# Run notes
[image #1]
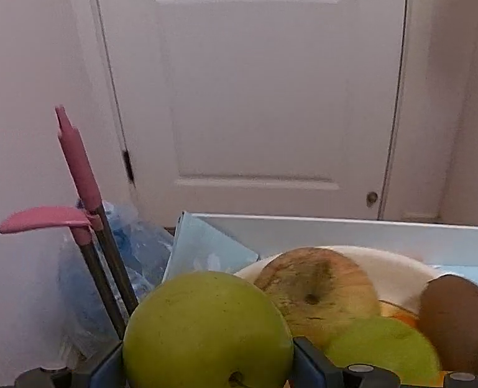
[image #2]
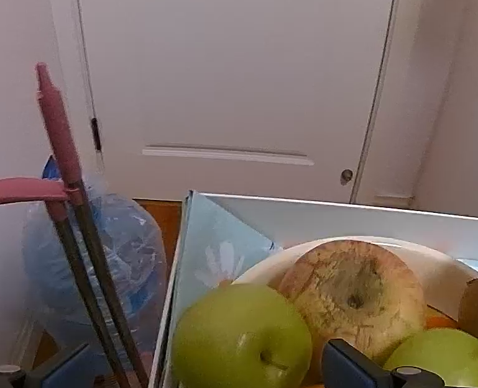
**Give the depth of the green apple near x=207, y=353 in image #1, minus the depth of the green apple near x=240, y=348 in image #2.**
-3.6 centimeters

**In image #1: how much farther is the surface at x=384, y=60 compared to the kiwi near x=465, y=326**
87.1 centimeters

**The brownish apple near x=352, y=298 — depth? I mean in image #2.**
19.2 centimeters

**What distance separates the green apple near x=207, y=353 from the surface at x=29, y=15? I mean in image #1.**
97.1 centimeters

